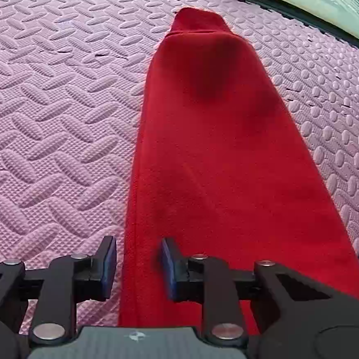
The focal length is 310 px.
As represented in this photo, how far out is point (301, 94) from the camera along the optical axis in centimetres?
37.3

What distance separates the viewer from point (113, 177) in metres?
0.21

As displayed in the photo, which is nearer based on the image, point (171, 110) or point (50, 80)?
point (171, 110)

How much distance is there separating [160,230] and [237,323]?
0.342 ft

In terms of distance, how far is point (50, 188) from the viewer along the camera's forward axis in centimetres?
18.8

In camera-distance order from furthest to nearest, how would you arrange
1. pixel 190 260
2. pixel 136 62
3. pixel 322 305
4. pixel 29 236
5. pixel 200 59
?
pixel 136 62 > pixel 200 59 > pixel 29 236 > pixel 190 260 > pixel 322 305

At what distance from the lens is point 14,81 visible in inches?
8.99

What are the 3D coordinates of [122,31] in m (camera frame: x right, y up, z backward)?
(-0.062, 0.171, -0.319)

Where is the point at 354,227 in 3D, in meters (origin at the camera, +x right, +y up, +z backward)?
(0.177, -0.049, -0.268)

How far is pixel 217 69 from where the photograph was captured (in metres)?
0.24

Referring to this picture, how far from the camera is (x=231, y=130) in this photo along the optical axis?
21.9 cm

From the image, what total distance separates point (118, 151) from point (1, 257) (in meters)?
0.11

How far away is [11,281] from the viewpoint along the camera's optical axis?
0.249 feet

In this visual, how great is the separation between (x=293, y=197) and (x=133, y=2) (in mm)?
339

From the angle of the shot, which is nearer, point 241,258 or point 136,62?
point 241,258

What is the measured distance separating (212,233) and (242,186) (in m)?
0.04

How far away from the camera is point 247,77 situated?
24.6 cm

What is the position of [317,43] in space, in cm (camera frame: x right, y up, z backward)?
(28.7, 26.8, -53.2)

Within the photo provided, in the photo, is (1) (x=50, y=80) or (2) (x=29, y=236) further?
(1) (x=50, y=80)

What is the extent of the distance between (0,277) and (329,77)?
519 mm

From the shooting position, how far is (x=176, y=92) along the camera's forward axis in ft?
0.74

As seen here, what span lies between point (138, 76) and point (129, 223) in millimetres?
166

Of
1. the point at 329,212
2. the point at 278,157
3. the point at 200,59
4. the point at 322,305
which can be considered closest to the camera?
the point at 322,305
